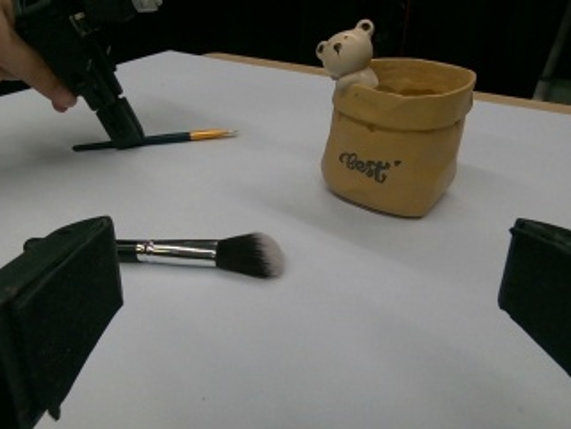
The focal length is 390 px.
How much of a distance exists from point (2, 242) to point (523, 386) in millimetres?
291

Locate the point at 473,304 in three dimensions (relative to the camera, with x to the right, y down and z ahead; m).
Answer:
(0.088, 0.042, 0.183)

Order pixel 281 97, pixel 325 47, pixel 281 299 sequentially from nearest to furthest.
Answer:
pixel 281 299, pixel 325 47, pixel 281 97

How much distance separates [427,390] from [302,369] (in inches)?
1.91

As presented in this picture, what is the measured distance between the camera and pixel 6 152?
35.1 centimetres

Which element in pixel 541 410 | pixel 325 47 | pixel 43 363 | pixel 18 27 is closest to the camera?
pixel 43 363

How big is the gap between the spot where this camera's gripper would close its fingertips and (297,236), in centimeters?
12.0

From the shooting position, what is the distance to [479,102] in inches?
15.97

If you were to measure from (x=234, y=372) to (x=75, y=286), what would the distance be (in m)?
0.11

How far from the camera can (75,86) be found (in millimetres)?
289

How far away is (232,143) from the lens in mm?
347

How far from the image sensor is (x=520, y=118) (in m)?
0.36

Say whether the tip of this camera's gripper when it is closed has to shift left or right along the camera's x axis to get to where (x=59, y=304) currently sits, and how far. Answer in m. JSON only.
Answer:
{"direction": "left", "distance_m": 0.043}

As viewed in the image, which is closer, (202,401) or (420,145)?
(202,401)

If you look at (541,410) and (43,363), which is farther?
(541,410)

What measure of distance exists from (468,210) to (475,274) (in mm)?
60

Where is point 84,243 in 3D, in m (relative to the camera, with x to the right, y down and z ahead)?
(-0.037, 0.006, 0.071)

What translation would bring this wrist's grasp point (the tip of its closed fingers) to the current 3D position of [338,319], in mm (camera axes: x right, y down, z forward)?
(19, 42, 67)

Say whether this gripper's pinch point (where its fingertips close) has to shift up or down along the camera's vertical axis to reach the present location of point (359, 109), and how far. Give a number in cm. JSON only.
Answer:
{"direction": "up", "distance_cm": 6.4}

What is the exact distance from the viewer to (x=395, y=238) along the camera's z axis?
0.23 meters

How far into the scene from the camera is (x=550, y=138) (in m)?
0.33

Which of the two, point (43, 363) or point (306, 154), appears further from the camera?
point (306, 154)

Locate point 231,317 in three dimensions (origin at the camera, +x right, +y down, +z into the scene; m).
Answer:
(-0.026, 0.049, 0.184)

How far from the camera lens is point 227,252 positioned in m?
0.20

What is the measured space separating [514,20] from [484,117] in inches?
56.69

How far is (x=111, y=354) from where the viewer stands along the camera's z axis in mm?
168

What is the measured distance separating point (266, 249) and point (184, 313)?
0.05 metres
